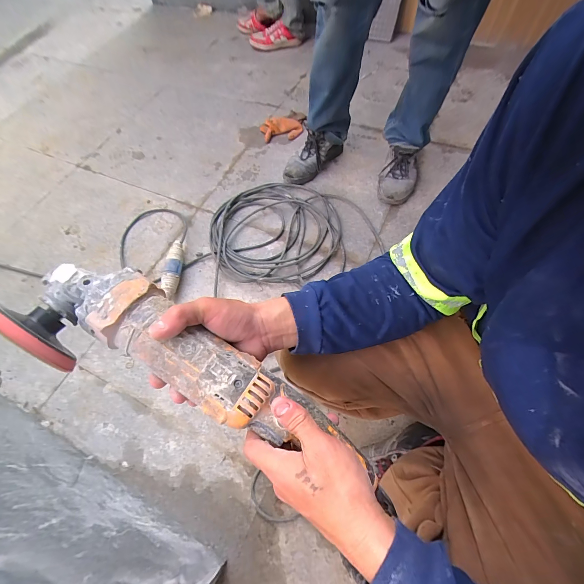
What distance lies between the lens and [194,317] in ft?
0.90

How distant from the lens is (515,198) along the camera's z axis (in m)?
0.20

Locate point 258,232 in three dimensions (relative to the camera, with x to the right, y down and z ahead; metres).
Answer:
(-0.109, -0.191, 0.954)

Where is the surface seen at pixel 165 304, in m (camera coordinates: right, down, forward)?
(-0.125, 0.012, 0.292)

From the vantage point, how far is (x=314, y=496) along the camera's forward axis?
223 mm

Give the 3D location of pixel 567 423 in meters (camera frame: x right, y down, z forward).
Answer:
(0.213, 0.101, 0.229)

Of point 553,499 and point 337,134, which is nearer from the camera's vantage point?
point 553,499

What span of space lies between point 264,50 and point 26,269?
4.484 feet

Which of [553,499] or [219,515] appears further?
[219,515]

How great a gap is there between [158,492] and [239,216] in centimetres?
77.4

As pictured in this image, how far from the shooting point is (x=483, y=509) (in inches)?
12.10

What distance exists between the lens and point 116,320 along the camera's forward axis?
266 millimetres

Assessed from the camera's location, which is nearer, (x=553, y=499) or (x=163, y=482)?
(x=553, y=499)

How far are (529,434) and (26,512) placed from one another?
0.63 metres

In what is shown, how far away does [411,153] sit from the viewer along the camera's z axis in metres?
0.88

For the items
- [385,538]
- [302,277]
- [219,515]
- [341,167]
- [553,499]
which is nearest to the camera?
[385,538]

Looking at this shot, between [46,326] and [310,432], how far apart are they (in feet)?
0.85

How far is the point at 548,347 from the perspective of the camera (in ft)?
0.74

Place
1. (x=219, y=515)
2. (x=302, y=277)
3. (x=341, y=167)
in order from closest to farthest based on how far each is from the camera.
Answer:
(x=219, y=515) → (x=302, y=277) → (x=341, y=167)

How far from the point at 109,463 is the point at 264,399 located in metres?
0.63

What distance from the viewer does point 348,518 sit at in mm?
217

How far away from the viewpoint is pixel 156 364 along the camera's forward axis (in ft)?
0.89

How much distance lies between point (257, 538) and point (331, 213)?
84.6 cm
